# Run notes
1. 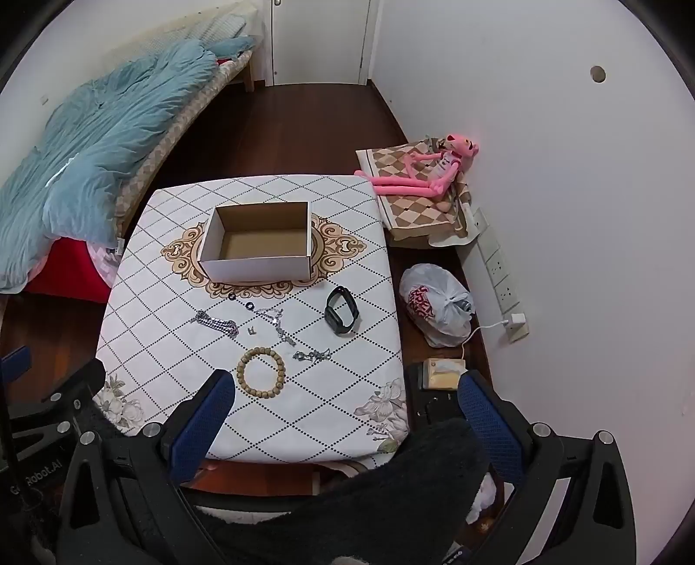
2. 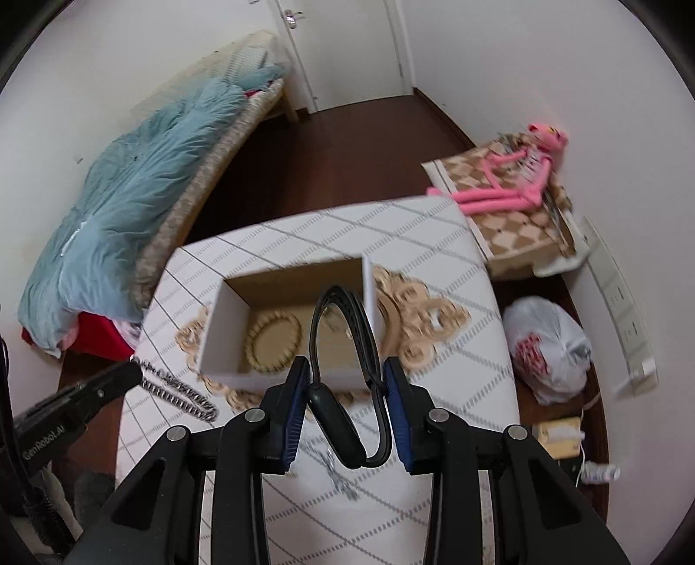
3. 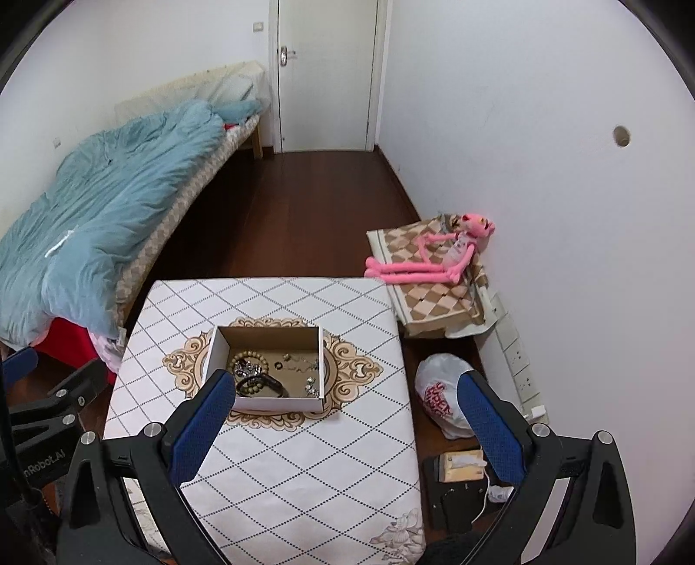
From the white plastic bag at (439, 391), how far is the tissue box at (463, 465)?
24.5 cm.
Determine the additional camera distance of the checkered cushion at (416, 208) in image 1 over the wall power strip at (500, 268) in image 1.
15.4 cm.
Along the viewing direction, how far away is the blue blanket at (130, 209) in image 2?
47.8 cm.
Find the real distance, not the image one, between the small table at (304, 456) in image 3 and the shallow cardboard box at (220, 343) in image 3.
22.5 cm.
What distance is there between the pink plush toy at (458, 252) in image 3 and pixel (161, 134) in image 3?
182.7 cm.
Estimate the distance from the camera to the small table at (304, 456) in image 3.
34.1 cm.
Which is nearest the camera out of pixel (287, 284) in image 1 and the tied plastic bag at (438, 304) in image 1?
Pixel (287, 284) in image 1.
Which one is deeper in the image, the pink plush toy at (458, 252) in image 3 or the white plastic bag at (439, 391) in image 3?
The pink plush toy.
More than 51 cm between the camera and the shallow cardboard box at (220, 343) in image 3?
No.
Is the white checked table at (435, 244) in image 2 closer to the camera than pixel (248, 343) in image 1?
Yes.
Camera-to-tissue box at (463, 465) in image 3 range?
60.1 cm.
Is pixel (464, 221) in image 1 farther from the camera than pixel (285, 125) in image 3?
No.
